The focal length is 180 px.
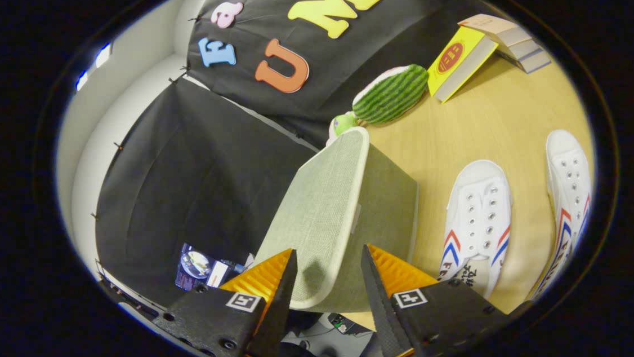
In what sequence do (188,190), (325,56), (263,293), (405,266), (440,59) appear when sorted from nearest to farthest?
1. (263,293)
2. (405,266)
3. (440,59)
4. (325,56)
5. (188,190)

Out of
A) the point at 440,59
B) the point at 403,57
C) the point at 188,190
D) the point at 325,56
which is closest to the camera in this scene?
the point at 440,59

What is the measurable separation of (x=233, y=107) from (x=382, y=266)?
1.237 meters

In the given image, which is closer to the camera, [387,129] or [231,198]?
[387,129]

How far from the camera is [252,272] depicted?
0.320 ft

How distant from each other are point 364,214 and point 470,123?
0.304 m

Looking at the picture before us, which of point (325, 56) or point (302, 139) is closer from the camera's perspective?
point (325, 56)

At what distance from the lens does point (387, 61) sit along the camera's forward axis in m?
0.506

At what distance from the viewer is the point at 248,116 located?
3.454 feet

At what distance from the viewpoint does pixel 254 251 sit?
3.789ft

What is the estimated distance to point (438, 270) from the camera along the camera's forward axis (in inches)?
7.15

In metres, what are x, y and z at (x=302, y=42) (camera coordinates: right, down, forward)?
(-0.072, -0.642, 0.535)

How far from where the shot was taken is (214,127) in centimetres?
98.7

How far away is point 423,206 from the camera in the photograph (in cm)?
27.9

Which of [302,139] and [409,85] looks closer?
[409,85]

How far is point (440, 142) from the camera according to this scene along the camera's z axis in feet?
1.007

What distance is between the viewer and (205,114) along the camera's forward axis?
3.112 feet

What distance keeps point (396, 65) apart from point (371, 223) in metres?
0.675

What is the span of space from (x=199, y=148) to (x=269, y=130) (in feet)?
1.624

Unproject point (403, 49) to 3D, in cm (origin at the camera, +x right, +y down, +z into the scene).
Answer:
(30.5, -53.9, 43.0)

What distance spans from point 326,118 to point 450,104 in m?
0.658

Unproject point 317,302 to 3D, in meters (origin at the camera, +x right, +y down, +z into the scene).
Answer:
(-0.002, 0.113, 0.112)

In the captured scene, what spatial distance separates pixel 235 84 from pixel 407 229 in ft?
3.635
